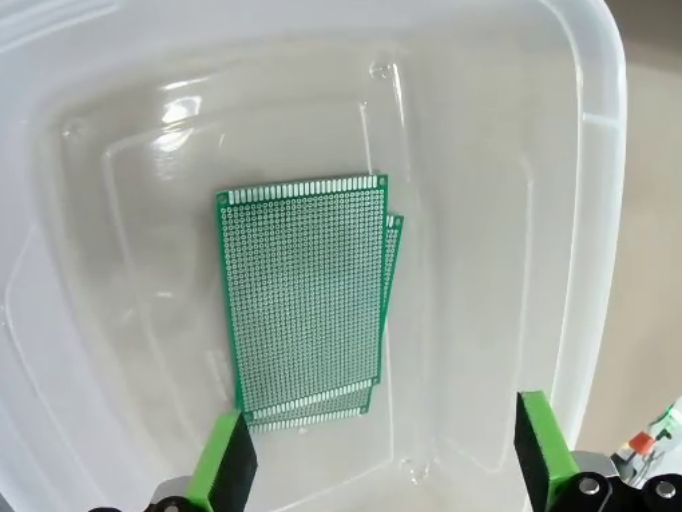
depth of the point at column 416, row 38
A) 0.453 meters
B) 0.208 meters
B
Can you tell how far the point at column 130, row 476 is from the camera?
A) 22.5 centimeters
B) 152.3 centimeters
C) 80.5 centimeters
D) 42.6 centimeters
A
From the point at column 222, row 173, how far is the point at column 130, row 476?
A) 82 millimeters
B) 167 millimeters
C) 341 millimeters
B
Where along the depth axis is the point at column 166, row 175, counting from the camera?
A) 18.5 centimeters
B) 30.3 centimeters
A
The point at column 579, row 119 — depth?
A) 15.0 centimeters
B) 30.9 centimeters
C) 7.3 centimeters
A
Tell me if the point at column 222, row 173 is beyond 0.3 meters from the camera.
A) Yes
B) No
B
